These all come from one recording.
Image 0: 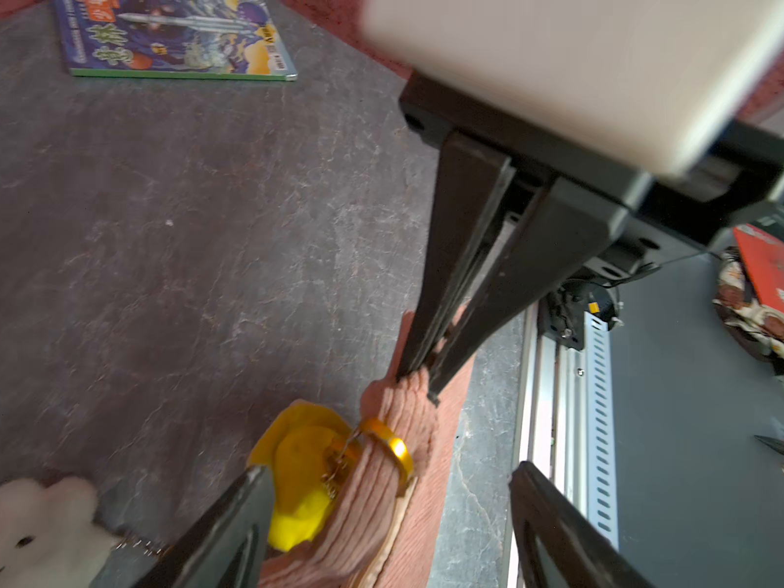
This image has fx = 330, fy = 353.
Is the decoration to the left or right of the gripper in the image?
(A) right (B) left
(B)
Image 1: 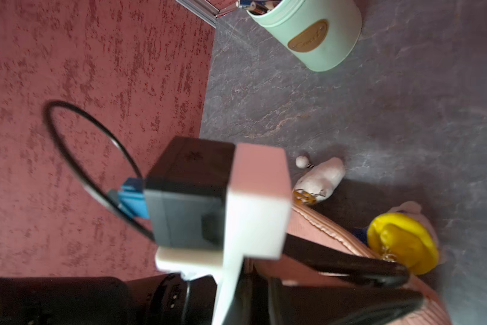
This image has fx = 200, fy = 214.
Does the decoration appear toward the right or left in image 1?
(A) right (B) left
(A)
